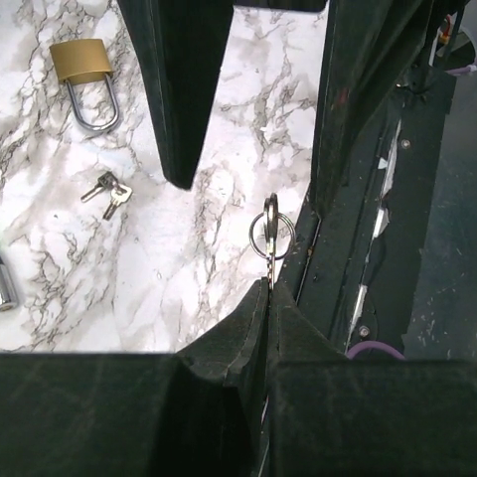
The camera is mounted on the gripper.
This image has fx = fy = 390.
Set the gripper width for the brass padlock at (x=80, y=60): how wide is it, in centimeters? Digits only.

4.7

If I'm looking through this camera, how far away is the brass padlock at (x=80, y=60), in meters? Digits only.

0.424

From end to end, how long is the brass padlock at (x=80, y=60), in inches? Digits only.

4.3

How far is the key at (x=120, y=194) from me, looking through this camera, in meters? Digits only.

0.407

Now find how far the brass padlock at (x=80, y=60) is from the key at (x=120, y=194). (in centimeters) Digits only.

16.0

